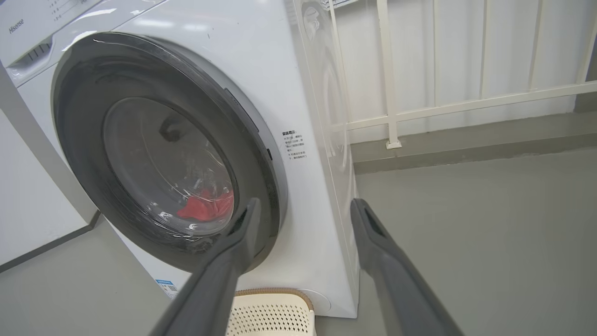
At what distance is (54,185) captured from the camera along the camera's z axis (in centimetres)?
142.6

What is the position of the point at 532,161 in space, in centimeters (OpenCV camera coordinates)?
(101.8, -10.7, 93.8)

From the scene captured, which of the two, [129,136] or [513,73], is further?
[513,73]

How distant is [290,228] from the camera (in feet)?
1.465

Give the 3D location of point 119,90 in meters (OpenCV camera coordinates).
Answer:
(-0.282, -0.152, 0.354)

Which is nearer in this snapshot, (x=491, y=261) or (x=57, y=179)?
(x=491, y=261)

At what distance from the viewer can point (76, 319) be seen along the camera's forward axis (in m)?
0.832

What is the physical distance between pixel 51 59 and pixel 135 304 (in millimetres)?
822

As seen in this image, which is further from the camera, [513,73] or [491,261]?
[513,73]

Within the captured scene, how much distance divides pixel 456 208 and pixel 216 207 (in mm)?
832

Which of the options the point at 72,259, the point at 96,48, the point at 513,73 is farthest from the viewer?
the point at 72,259

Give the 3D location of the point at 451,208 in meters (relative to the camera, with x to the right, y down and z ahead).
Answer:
(0.572, 0.085, 0.835)

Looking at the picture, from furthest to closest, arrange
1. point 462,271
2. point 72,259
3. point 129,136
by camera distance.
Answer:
1. point 72,259
2. point 462,271
3. point 129,136

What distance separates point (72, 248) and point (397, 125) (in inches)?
84.93

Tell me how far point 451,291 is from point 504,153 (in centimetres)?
81.1

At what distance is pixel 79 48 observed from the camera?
0.294m

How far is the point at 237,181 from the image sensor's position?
0.369 meters

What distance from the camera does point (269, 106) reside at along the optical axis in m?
0.333

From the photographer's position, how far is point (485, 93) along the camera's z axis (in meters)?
1.086

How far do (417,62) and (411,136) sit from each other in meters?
0.386

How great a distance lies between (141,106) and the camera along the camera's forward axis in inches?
16.57

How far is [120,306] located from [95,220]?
1.186 metres

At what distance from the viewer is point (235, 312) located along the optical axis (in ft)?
1.924
